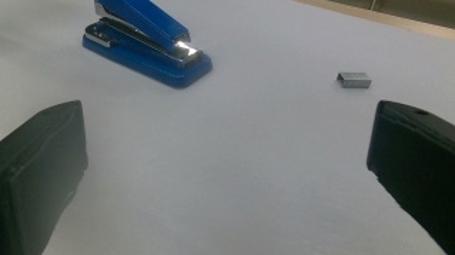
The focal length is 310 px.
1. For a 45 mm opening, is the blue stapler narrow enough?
No.
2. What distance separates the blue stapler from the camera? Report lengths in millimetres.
That's 278 mm.
